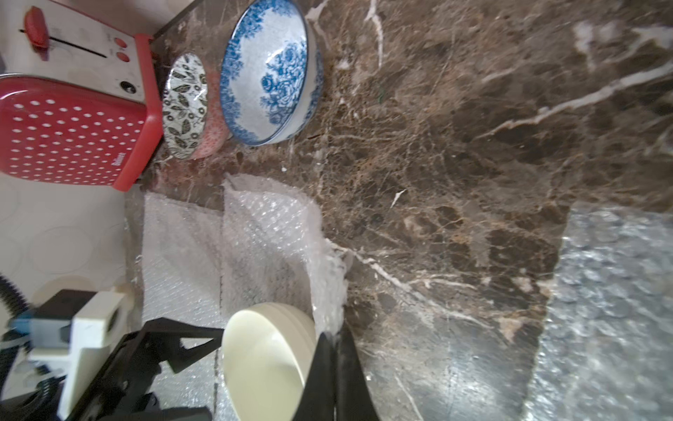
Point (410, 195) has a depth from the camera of 19 cm.
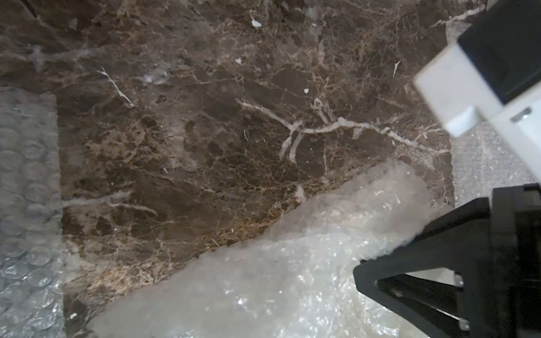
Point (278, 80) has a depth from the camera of 22 cm.
